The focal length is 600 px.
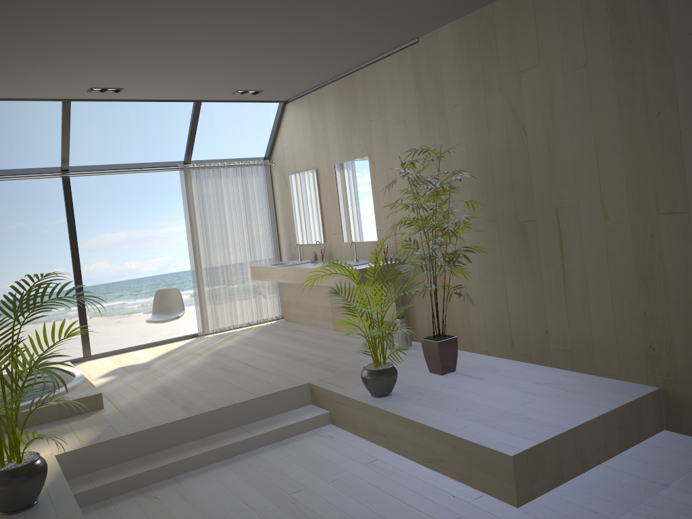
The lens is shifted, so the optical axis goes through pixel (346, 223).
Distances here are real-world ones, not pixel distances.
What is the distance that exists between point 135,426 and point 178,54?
2909 millimetres

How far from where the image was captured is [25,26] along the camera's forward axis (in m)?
3.92

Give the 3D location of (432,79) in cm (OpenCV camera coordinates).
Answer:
(75, -124, 515)

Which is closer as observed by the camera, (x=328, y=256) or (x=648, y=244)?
(x=648, y=244)

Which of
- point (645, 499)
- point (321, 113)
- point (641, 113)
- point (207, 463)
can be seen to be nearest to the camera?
point (645, 499)

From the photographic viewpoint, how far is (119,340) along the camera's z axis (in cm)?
1644

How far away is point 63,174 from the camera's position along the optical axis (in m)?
6.45

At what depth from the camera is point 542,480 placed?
10.2 feet

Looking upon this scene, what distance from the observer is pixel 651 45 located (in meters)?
3.55

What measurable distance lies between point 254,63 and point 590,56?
9.58ft

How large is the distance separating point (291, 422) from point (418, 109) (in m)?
2.86

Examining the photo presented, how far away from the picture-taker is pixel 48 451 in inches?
150

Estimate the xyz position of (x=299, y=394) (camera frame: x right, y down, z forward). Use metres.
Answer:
(-0.36, 1.33, 4.67)

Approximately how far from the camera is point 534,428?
3.31 metres

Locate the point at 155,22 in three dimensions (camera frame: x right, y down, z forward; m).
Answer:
(-1.32, -1.39, 4.13)

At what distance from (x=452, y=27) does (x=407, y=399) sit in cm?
295

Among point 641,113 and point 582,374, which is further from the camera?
point 582,374

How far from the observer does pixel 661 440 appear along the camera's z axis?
3582 millimetres

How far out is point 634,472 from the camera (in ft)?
10.6

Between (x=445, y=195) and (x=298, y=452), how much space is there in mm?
2229

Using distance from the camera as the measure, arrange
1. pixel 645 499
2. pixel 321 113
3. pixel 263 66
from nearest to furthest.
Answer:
pixel 645 499, pixel 263 66, pixel 321 113

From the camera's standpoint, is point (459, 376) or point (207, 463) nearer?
point (207, 463)

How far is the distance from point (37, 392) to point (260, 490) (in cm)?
291
